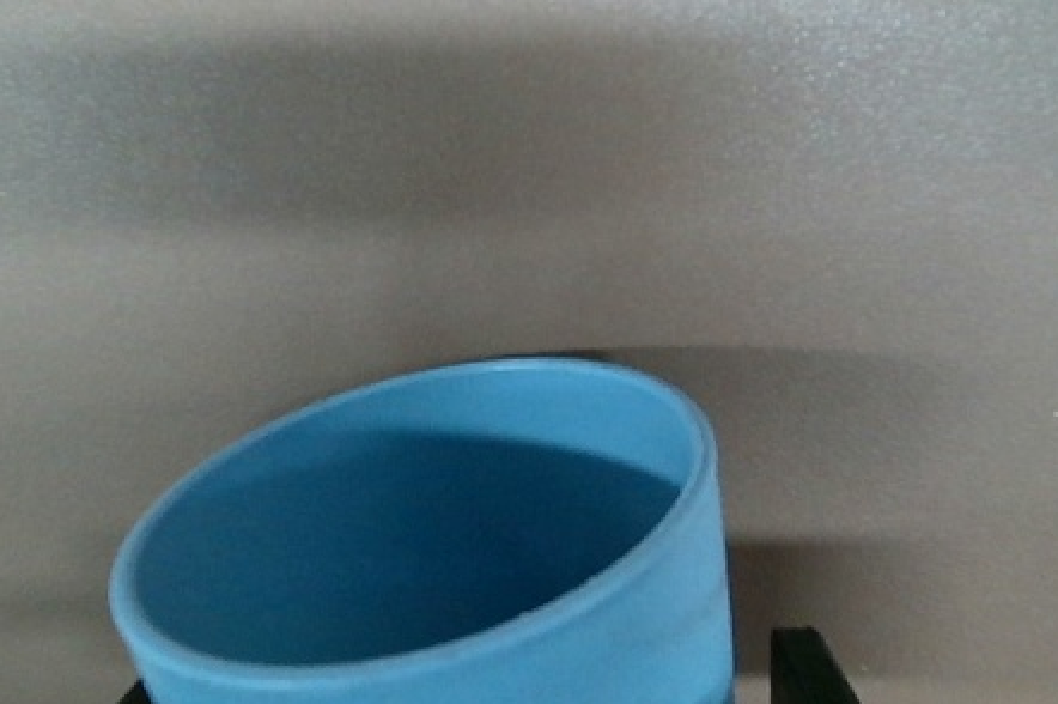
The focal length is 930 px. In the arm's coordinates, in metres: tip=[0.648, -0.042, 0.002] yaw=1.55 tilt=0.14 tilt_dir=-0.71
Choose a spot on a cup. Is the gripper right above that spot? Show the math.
Cup: at (424, 618)
Spot straight below the gripper: (500, 647)
Error right in the picture ~ -0.012 m
Error up in the picture ~ 0.008 m
Picture right, in the arm's axes = (cos(yaw), sin(yaw)) = (cos(1.55), sin(1.55)) = (0.021, 1.000)
Picture up, in the arm's axes = (-sin(yaw), cos(yaw)) = (-1.000, 0.021)
Move = error right * picture right + error up * picture up = -0.012 * (0.021, 1.000) + 0.008 * (-1.000, 0.021) = (-0.008, -0.012) m
Target = tip + move = (0.648, -0.042) + (-0.008, -0.012) = (0.640, -0.054) m
Distance to move = sqrt((-0.008)**2 + (-0.012)**2) = 0.014 m
Lined up (within 0.02 m)? 0.014 < 0.02, so yes
